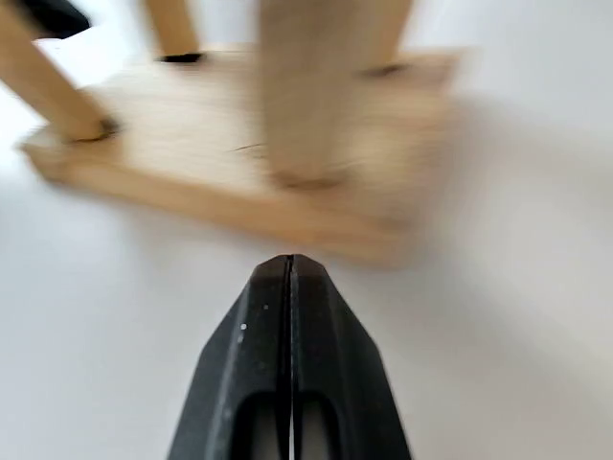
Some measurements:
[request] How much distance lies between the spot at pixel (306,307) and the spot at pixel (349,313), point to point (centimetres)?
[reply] about 1.2 centimetres
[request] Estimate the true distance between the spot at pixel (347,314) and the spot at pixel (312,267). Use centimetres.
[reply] about 1.7 centimetres
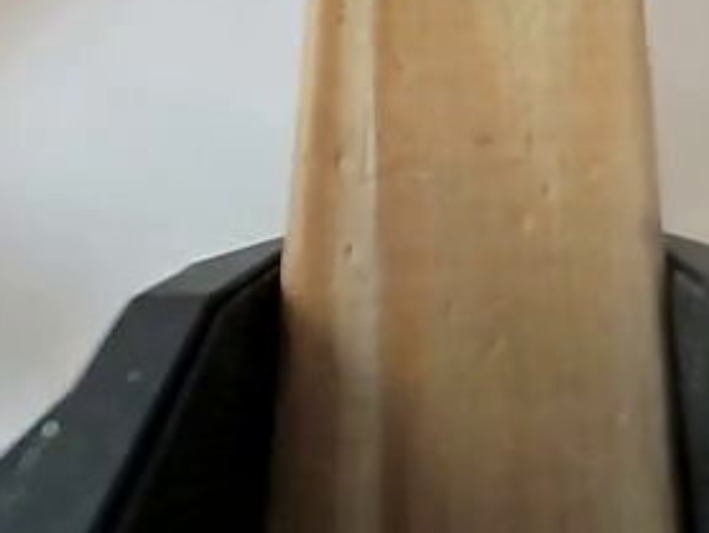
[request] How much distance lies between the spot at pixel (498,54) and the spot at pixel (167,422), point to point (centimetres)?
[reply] about 5.0 centimetres
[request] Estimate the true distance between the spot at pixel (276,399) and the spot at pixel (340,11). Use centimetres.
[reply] about 4.3 centimetres
